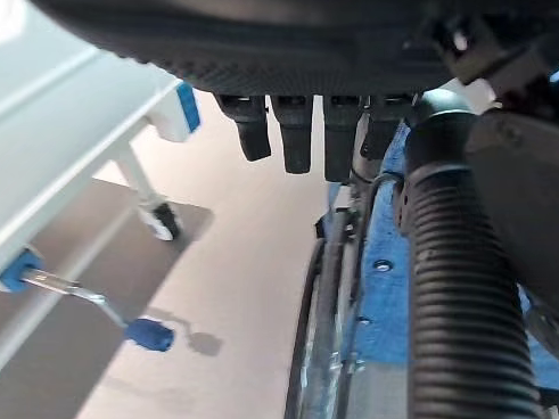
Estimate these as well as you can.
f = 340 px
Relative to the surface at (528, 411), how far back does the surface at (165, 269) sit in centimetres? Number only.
58.1
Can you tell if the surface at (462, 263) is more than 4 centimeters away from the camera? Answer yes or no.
yes
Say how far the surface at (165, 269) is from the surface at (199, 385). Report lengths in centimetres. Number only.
21.1
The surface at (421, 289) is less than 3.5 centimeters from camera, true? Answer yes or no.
no
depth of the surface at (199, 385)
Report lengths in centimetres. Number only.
50.4
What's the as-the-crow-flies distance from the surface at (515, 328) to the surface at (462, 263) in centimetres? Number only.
1.4
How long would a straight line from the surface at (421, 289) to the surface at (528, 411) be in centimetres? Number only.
2.6
